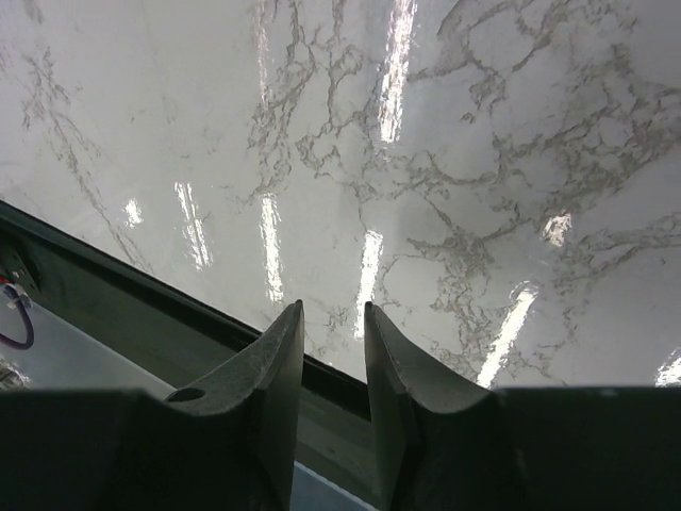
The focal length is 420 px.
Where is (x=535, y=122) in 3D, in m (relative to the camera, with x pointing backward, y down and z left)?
(-0.123, -0.040, -0.059)

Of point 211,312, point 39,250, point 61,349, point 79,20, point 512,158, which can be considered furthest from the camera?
point 61,349

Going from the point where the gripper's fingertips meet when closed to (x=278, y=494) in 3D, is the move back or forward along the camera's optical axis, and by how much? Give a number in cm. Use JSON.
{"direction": "back", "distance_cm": 6.7}

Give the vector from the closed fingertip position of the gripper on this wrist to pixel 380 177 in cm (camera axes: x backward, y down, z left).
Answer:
(-1.1, -5.1, -1.8)

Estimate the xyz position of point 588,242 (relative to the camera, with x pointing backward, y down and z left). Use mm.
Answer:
(-135, -5, -82)

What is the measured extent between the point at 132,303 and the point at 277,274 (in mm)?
183

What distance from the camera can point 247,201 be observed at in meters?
0.21

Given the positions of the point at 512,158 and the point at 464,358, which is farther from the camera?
the point at 464,358

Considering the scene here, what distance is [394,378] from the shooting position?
83mm

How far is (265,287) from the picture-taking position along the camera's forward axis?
0.24 metres

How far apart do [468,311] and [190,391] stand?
5.14 inches

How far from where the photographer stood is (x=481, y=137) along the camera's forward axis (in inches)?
5.25

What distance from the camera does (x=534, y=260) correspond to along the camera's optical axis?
149mm

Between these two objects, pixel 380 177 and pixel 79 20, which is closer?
pixel 380 177

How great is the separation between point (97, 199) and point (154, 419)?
0.29 meters

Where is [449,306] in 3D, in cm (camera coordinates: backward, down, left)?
(-18.1, 2.2, -4.8)

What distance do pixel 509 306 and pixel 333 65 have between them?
11.3 centimetres

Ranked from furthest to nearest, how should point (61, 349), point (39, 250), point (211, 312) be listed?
1. point (61, 349)
2. point (39, 250)
3. point (211, 312)

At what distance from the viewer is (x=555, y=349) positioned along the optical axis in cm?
16.6

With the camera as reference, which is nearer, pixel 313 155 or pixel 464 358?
pixel 313 155

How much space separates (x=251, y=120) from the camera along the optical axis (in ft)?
0.57

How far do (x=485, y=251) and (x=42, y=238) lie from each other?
1.265 feet

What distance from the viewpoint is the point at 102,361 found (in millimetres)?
476

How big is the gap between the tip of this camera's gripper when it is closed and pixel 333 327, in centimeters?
8.4

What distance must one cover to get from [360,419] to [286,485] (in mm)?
186

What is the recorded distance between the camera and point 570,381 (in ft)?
0.56

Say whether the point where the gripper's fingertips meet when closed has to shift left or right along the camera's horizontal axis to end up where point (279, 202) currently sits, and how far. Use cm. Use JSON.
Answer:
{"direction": "left", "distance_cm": 2.6}
